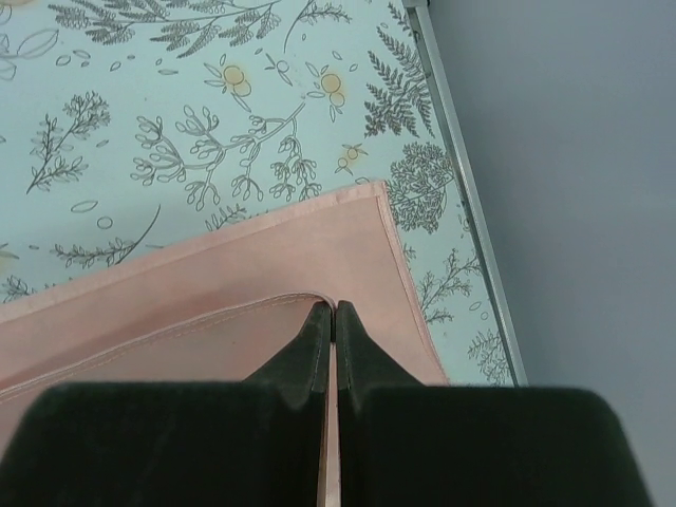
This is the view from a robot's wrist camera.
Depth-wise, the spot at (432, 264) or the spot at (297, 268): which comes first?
the spot at (297, 268)
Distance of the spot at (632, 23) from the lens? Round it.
21 cm
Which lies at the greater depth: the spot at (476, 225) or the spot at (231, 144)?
the spot at (476, 225)
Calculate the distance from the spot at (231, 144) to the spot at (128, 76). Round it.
6 cm
